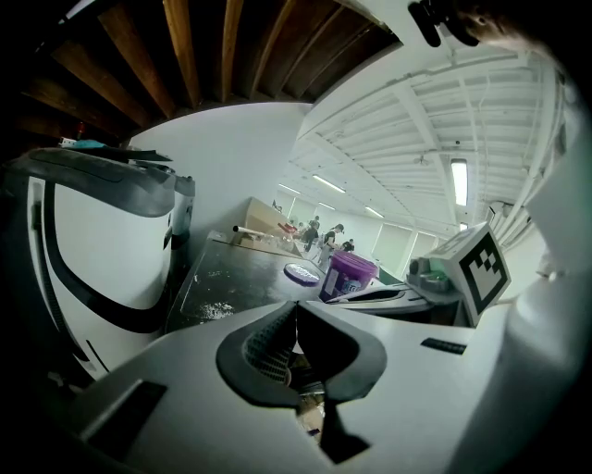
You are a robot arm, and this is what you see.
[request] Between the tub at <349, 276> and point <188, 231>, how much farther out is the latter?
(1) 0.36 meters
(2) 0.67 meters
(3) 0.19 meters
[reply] (2) 0.67 meters
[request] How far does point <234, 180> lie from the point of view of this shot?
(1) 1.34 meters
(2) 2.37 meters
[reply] (1) 1.34 meters
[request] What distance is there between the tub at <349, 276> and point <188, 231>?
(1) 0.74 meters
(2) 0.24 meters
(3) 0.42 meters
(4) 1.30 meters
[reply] (4) 1.30 meters
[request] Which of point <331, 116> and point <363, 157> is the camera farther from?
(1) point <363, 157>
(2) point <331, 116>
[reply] (1) point <363, 157>
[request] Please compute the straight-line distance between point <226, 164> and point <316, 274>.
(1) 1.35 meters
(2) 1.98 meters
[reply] (1) 1.35 meters
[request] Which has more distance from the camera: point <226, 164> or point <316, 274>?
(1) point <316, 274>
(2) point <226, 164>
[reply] (2) point <226, 164>
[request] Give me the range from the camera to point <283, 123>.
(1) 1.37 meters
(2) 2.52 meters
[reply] (1) 1.37 meters
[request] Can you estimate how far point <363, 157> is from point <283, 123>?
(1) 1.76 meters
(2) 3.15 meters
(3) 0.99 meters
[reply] (1) 1.76 meters
